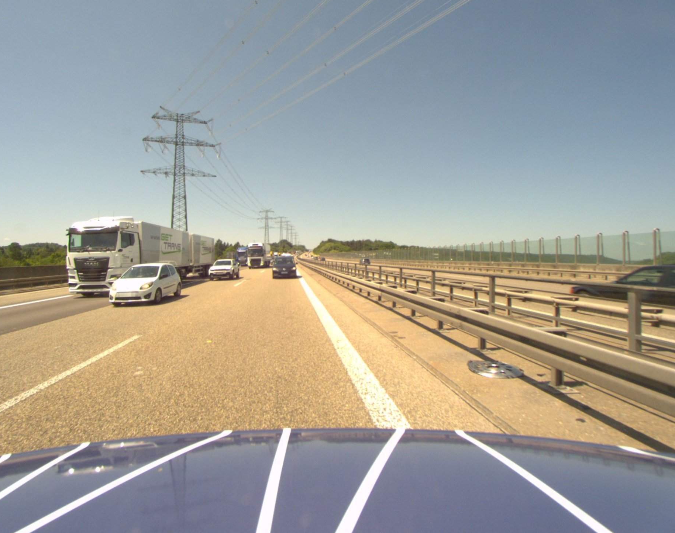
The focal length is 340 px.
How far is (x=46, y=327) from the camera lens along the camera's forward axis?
7.86 m

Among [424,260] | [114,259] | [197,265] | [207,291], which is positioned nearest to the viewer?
[114,259]

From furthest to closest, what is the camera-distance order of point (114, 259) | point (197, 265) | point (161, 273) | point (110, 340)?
point (197, 265) > point (114, 259) > point (161, 273) > point (110, 340)

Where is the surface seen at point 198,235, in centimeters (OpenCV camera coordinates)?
(-1137, -248, 2572)

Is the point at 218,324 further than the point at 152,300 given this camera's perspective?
No

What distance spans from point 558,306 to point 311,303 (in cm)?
684

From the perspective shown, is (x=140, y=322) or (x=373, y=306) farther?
(x=373, y=306)

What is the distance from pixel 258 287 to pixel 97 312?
875 centimetres

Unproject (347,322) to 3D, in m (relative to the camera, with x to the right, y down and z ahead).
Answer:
(0.17, 1.35, 8.20)

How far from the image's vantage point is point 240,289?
683 inches

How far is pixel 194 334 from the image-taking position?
7.09m

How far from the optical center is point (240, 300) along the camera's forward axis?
12.9 metres

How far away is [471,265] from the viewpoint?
157 ft

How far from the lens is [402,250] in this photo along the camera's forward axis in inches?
2954

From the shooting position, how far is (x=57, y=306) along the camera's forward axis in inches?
458

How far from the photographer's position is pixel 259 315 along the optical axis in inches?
369

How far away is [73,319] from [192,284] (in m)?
12.5

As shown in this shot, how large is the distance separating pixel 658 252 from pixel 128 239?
32.7m

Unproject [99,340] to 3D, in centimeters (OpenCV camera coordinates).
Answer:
(-511, 159, 651)

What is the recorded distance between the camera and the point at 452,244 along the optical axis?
5348 centimetres

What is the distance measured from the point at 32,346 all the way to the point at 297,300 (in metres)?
7.84

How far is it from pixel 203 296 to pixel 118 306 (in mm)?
4027

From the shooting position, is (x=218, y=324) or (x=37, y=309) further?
(x=37, y=309)
